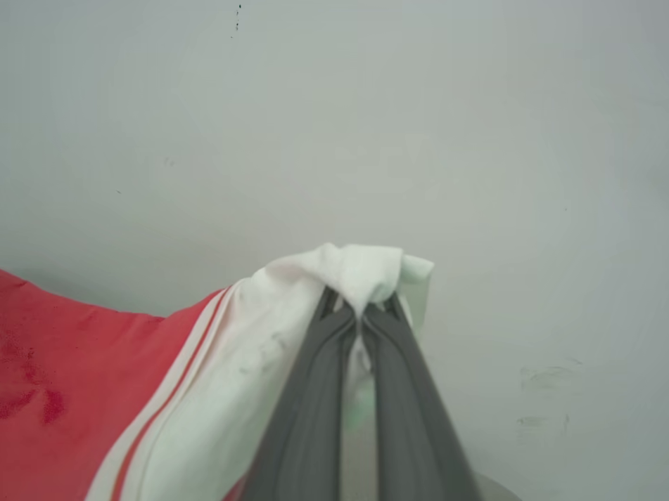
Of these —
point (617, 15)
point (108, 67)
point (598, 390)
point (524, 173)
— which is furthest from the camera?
point (108, 67)

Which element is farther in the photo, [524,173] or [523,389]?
[523,389]

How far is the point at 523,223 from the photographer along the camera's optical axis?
1.605 ft

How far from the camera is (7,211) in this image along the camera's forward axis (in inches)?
30.97

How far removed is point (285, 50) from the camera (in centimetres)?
51.4

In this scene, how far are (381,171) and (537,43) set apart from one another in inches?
9.95

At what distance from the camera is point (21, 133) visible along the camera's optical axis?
27.79 inches

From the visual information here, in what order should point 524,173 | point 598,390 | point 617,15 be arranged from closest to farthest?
point 617,15 → point 524,173 → point 598,390

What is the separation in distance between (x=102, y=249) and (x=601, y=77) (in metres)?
0.890

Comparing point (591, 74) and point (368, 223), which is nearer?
point (591, 74)

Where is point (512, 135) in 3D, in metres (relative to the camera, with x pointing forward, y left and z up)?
(0.456, -0.247, 0.161)

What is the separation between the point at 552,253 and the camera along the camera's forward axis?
0.489 metres

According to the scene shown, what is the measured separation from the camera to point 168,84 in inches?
23.06

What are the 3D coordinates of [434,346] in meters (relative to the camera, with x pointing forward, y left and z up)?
(0.591, -0.175, -0.167)

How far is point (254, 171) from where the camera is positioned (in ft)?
1.932

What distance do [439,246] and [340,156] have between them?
212 mm

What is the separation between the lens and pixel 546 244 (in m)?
0.488

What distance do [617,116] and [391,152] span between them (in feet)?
0.928

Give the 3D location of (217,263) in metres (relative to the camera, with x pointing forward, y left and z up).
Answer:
(0.666, 0.222, -0.025)

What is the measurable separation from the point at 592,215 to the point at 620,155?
87 millimetres

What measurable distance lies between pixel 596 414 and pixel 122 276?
94.2 cm

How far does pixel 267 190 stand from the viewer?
1.944 ft

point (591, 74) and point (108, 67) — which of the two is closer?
point (591, 74)
